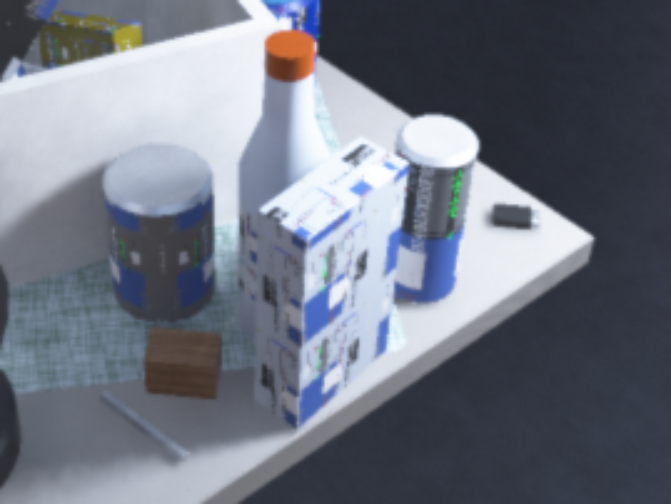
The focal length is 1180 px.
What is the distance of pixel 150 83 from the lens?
78.3 cm

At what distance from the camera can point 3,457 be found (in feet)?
2.324

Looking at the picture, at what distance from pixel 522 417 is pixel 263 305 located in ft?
3.344

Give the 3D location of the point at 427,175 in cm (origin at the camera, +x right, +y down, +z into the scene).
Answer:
(5.9, -4.9, 77.1)

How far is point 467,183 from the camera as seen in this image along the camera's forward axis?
0.788 metres

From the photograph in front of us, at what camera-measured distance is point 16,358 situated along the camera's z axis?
2.614ft

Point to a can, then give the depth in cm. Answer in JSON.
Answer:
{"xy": [160, 230], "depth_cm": 76.1}

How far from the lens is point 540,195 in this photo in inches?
79.27

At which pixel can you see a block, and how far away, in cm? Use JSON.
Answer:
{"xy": [183, 363], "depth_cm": 76.1}

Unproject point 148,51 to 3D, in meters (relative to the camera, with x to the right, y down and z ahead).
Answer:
(-0.124, -0.134, 0.774)

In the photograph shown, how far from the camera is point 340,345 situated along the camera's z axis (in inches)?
29.81

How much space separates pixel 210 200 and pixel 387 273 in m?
0.126

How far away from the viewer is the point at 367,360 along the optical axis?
80.5cm

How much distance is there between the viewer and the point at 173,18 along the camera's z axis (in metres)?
0.974
